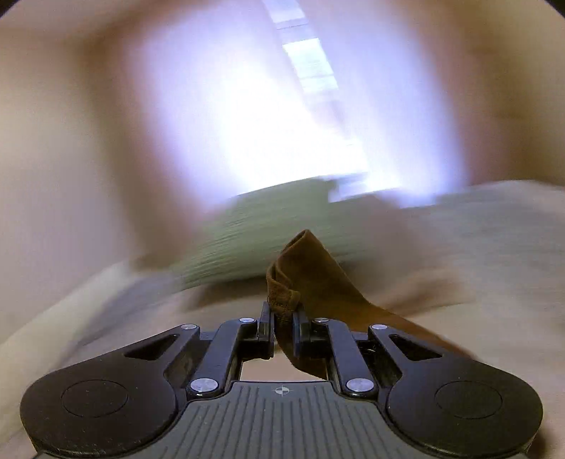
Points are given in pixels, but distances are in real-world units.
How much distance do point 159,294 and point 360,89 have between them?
1.53 m

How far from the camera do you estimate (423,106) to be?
1.34 meters

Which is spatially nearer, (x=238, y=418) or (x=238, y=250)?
(x=238, y=418)

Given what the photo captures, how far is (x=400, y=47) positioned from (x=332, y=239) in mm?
1471

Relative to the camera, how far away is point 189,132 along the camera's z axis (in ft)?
4.96

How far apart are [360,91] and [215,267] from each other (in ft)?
4.39

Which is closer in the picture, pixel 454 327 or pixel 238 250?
pixel 454 327

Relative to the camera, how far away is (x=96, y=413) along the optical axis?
3.8cm

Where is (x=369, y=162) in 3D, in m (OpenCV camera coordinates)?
(0.521, -0.406, 1.493)

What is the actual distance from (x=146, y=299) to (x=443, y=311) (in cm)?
112.2

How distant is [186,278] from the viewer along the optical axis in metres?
0.60

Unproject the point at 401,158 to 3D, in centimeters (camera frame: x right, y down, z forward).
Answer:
(72.7, -44.2, 146.4)

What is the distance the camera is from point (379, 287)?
48.2 cm

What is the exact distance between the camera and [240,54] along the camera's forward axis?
4.267ft

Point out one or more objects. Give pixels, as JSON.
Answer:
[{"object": "sleeve", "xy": [311, 268]}]

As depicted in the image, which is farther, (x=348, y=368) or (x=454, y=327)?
(x=454, y=327)

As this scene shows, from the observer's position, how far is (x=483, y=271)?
431 mm

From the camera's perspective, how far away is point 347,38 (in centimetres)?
123.5
